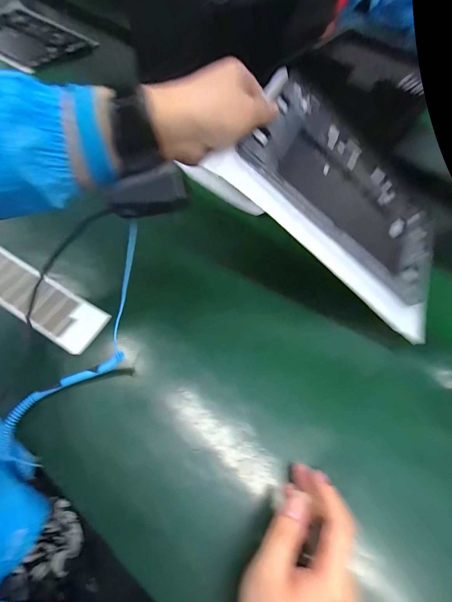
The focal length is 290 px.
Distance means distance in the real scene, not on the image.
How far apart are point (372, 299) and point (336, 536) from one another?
0.23 m

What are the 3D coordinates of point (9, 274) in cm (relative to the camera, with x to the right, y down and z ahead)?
(-28.0, -3.2, 36.7)

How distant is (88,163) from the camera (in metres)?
0.24

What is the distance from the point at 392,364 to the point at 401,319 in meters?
0.09

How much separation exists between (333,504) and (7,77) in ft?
1.27

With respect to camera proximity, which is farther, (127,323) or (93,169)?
(127,323)

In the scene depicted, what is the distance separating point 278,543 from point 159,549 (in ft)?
0.36

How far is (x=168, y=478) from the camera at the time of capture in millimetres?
270

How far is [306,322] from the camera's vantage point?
400mm

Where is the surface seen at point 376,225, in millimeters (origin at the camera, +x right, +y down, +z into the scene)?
(189, -93, 386)

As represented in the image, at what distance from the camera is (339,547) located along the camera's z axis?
190 mm

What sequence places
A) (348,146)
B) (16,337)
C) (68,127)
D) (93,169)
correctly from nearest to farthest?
(68,127) → (93,169) → (16,337) → (348,146)

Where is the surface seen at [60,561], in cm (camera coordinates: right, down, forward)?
(-18.0, 28.4, 28.0)

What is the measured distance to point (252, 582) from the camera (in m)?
0.19

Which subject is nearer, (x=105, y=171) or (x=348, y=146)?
(x=105, y=171)

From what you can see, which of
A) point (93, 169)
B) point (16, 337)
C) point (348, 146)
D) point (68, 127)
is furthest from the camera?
point (348, 146)

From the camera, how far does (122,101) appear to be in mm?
222

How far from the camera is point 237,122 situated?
0.26 meters

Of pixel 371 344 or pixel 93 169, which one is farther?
pixel 371 344

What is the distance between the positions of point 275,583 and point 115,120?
0.36 meters

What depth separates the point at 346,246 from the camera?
313mm

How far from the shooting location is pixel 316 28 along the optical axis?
0.79 meters

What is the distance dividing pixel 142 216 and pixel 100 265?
0.16 meters
